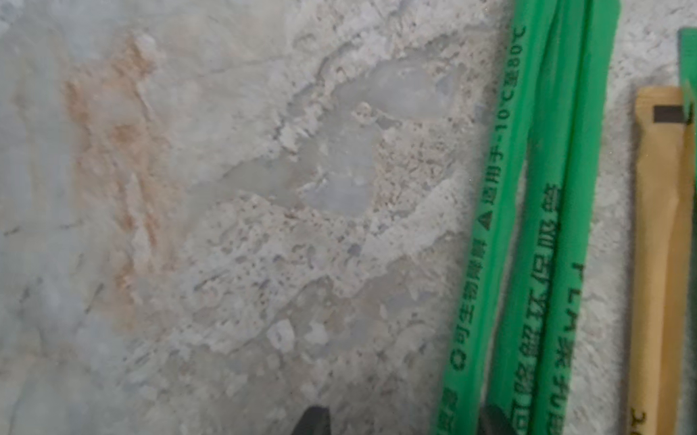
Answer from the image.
From this vantage point, how far off is the outermost green paper-wrapped straw seen at (496, 175) (m)? A rough figure will do.
About 0.10 m
From this vantage point, how far off is pixel (291, 58) (m)? A rough figure will do.
About 0.10 m
From this vantage point, how far off is pixel (321, 259) (m)? A rough figure will do.
About 0.10 m
From this vantage point, how far off is pixel (162, 8) (m)? A rough figure will do.
About 0.10 m
From this vantage point, how far off is pixel (679, 217) (m)? A rough figure will do.
About 0.10 m
From this vantage point, how far off is pixel (383, 137) (m)? A rough figure will do.
About 0.10 m
What is the distance between the camera and pixel (570, 336) (m)? A rough figure will do.
About 0.10 m
